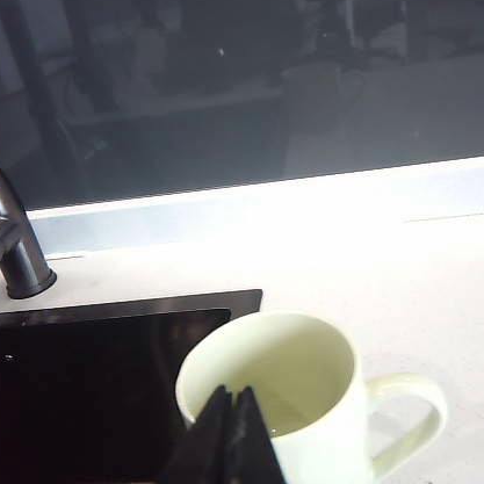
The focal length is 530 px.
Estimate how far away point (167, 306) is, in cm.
47.2
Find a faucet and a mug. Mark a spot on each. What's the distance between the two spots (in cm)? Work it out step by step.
Faucet: at (2, 240), depth: about 49.2 cm
Mug: at (298, 362), depth: about 29.0 cm
Gap across the image: about 27.5 cm
Depth gap = 49.2 - 29.0 = 20.2 cm
Distance = sqrt(gap across the image^2 + depth gap^2) = sqrt(27.5^2 + 20.2^2) = 34.1 cm
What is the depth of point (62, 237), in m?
0.594
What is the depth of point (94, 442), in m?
0.343
